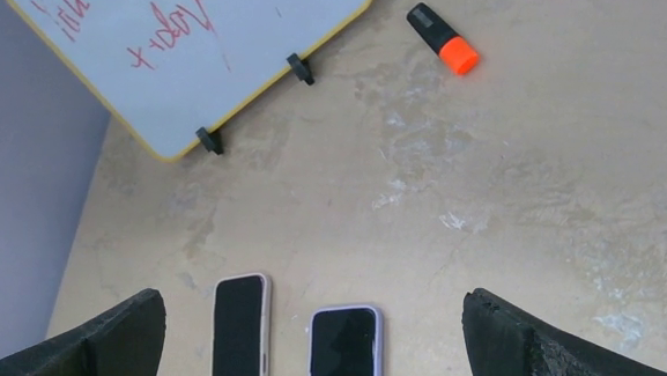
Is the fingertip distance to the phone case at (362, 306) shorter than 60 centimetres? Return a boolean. true
